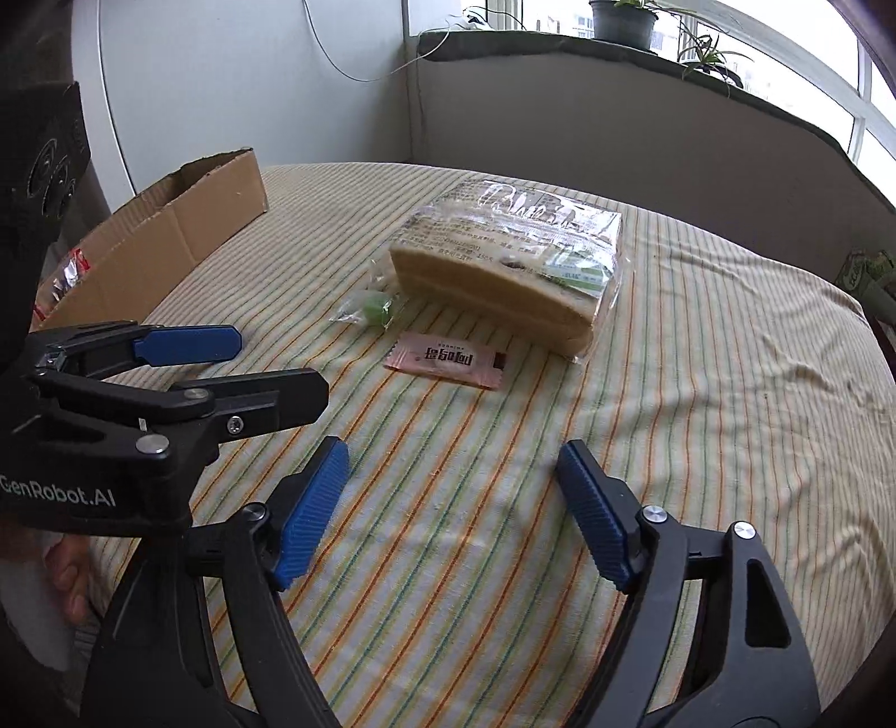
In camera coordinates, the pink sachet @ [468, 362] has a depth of 14 cm.
